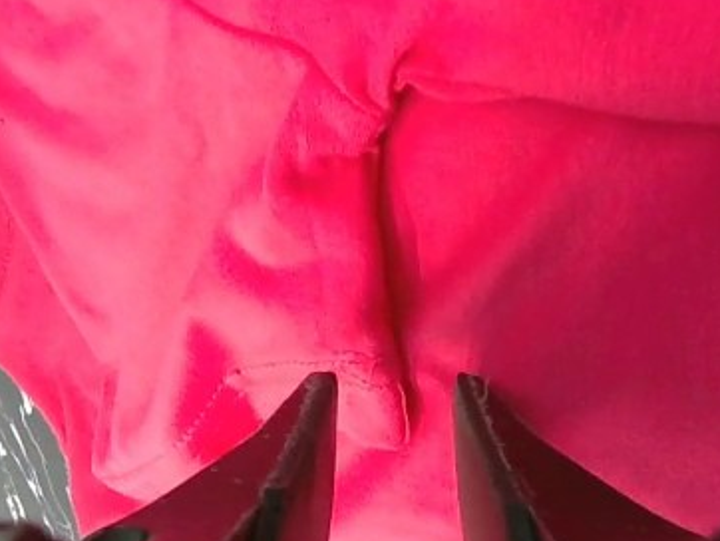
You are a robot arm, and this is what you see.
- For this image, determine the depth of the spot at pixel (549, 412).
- 13.9 cm
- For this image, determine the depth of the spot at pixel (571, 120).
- 11.6 cm
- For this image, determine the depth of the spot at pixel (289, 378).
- 17.6 cm
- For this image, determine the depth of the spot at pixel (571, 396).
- 13.4 cm
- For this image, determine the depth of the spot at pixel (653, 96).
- 10.4 cm
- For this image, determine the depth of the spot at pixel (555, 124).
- 11.8 cm
